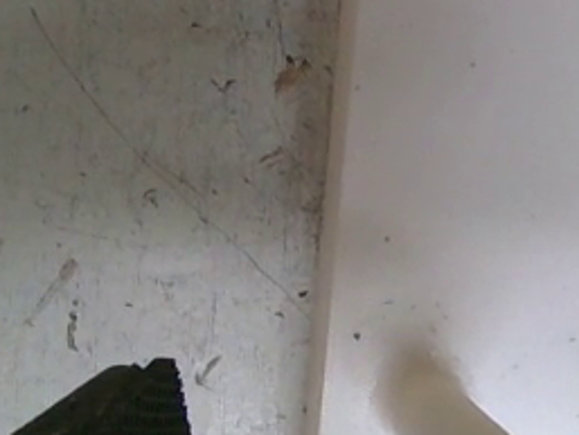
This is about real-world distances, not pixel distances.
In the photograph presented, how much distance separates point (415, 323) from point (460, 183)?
0.092ft

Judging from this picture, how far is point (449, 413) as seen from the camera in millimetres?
149

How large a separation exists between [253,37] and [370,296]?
0.055 metres

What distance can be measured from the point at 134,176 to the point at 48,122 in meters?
0.018

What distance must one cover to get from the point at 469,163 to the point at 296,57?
0.040 meters

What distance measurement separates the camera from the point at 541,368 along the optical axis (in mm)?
175

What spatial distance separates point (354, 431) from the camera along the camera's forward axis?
17.1 centimetres

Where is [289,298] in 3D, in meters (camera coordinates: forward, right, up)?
(0.180, 0.001, -0.016)

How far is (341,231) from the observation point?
6.58 inches

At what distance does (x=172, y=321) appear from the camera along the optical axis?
0.177 metres

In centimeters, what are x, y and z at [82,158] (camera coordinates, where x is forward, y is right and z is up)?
(17.2, -3.7, 1.1)

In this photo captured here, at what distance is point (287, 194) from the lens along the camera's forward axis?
178 mm

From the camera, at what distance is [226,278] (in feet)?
0.583

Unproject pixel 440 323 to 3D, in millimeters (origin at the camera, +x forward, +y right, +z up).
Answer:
(171, 29, -21)

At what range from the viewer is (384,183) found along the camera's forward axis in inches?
6.59

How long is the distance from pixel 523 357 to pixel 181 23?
0.093 meters

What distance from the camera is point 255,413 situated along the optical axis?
0.595 ft

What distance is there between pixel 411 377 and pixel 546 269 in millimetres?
34
